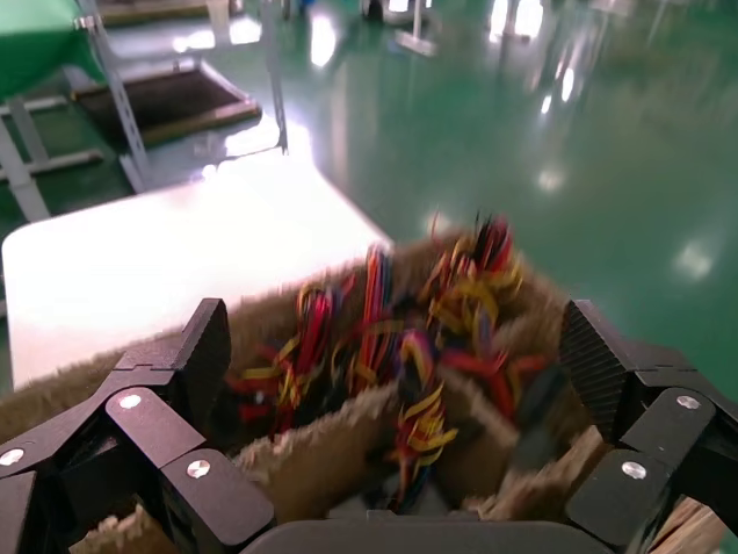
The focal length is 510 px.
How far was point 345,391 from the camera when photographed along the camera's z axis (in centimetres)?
38.3

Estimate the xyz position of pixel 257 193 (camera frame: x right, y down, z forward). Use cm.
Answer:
(-21.8, -16.2, 98.1)

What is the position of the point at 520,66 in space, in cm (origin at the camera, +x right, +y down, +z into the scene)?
(97.1, -135.0, 326.9)

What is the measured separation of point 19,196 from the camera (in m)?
1.413

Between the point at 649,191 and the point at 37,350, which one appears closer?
the point at 37,350

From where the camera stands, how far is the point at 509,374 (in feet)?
1.221

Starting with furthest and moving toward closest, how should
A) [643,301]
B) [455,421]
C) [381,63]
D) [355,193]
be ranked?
[381,63]
[355,193]
[643,301]
[455,421]

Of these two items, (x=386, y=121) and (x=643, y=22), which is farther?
(x=643, y=22)

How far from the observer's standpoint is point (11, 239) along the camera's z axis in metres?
0.887

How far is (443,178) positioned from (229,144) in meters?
0.977

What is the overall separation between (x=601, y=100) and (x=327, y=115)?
1540 mm

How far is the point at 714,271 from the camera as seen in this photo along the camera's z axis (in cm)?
179.7

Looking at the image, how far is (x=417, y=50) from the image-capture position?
3569 millimetres

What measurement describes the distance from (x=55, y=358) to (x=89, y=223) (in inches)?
12.66

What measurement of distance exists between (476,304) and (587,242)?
175.3cm

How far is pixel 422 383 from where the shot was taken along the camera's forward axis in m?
0.319

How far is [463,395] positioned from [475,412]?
14 mm

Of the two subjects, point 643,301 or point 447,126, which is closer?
point 643,301

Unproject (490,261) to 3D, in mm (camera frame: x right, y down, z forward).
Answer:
(91, -11, 382)

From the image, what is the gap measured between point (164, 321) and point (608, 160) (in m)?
2.253

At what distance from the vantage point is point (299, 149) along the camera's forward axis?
8.492 feet

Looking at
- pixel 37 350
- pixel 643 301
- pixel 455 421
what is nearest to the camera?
pixel 455 421

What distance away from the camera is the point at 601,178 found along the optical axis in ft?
7.434
